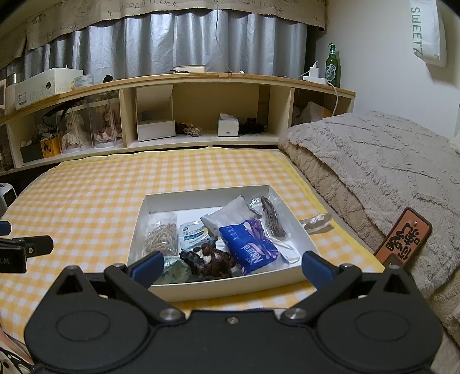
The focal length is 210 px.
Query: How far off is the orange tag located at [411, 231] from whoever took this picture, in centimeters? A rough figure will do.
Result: 30 cm.
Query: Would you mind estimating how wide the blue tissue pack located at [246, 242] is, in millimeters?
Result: 66 mm.
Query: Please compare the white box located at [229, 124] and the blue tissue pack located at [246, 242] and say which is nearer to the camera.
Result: The blue tissue pack.
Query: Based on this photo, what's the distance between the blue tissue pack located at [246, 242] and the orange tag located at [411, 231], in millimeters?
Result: 318 mm.
